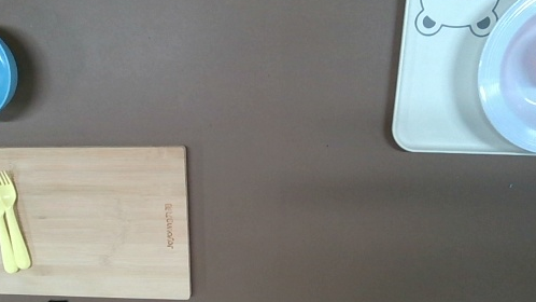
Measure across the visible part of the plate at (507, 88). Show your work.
Actual size ≈ 19.1 cm
Edge pixels: (518, 0), (518, 147)
Size in the image = 147 − 0 = 147 px
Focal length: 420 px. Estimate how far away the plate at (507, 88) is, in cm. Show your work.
Depth = focal length × actual size ÷ size in the image = 420 × 19.1 ÷ 147 = 54.6 cm
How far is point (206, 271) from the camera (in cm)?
64.5
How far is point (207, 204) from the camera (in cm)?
62.1
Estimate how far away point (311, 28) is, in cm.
55.7
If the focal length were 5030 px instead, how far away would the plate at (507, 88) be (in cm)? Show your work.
Depth = focal length × actual size ÷ size in the image = 5030 × 19.1 ÷ 147 = 653.6 cm
